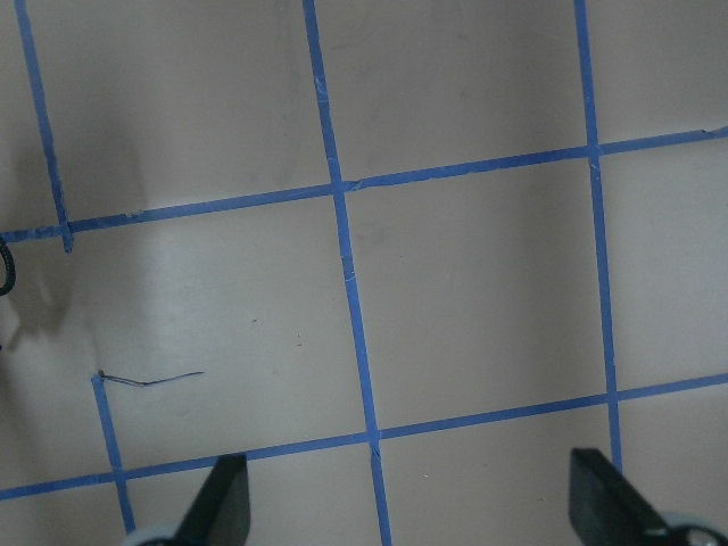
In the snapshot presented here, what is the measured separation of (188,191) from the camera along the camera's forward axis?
47.5cm

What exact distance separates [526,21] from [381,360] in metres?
0.334

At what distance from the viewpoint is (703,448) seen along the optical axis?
537mm

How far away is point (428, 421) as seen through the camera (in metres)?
0.518

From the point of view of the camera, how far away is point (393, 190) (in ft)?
1.588

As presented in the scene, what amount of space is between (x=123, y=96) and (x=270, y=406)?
31.0cm

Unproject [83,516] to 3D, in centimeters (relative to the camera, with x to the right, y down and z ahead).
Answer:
(-27.6, 23.8, 51.3)

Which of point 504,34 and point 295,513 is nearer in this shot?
point 504,34

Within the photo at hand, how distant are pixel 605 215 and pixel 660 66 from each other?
0.466 ft

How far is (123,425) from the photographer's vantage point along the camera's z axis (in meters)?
0.502

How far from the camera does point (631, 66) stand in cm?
47.9

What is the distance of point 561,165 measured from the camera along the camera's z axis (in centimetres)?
48.9

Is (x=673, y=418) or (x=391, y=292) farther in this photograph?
(x=673, y=418)

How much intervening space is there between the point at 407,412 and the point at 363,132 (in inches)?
10.56

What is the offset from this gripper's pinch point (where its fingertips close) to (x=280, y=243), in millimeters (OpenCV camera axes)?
(-91, -84, 325)

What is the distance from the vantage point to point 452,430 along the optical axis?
520 millimetres

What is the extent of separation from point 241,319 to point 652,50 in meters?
0.449

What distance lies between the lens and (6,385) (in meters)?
0.491

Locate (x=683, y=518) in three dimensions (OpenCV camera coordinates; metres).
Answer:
(0.329, 0.254, 0.545)

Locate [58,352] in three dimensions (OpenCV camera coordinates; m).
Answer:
(-0.285, 0.073, 0.489)

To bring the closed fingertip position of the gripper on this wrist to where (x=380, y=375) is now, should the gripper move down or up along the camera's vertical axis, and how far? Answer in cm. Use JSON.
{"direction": "down", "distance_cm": 4.1}

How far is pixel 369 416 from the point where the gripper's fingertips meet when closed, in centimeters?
36.3

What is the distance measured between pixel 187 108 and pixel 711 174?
487 mm

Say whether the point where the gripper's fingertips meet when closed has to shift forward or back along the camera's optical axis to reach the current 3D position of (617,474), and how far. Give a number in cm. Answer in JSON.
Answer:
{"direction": "back", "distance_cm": 3.3}

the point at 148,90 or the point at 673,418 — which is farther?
the point at 673,418
